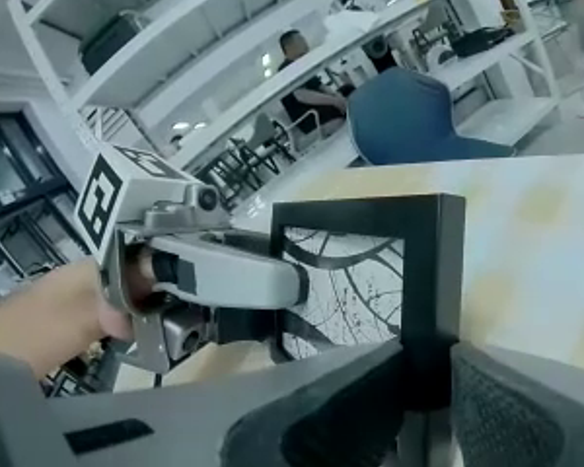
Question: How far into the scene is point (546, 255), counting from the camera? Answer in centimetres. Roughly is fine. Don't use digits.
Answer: twelve centimetres

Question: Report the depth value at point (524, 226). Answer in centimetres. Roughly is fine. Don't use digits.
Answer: fourteen centimetres

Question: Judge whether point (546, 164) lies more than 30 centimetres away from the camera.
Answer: no

